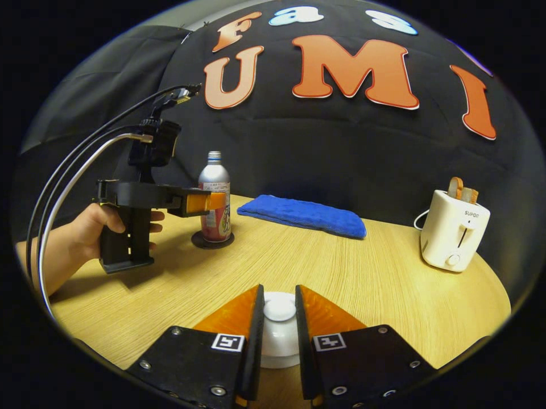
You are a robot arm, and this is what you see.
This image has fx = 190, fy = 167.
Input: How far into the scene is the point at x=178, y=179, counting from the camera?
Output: 91.3 centimeters
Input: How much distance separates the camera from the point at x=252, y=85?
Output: 53.2 centimeters
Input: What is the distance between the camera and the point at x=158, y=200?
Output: 18.0 centimeters
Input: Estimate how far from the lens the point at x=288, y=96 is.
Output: 49.3 centimeters
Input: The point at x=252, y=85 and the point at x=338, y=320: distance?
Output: 73.6 centimeters
